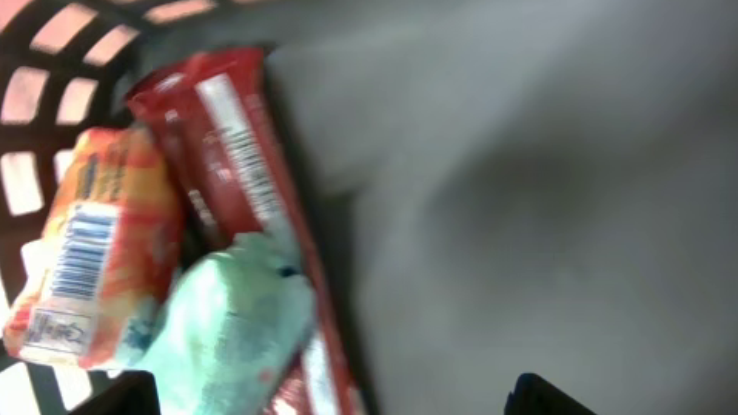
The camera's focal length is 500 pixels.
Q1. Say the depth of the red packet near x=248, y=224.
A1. 0.174 metres

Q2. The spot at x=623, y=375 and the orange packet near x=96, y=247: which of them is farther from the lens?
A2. The spot at x=623, y=375

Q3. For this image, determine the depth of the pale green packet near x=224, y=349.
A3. 0.144 metres

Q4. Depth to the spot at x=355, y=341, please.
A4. 0.189 metres

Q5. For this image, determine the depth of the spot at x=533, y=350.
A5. 0.186 metres

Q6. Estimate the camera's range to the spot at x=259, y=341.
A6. 0.152 metres

